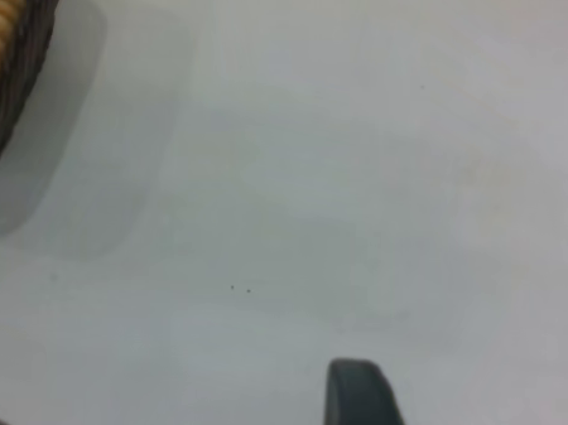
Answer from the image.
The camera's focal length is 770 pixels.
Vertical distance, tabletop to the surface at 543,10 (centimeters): 0.0
